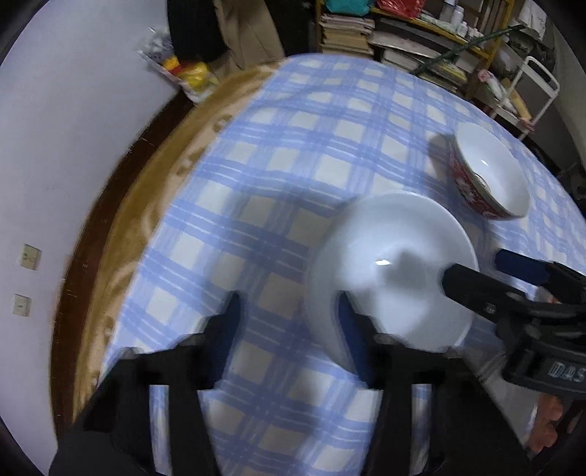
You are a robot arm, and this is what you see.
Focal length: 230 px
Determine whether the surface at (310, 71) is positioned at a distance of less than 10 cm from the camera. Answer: No.
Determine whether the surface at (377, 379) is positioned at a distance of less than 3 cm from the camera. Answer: No.
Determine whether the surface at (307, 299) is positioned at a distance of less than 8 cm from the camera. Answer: No.
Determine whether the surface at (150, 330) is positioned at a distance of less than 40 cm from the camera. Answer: Yes.
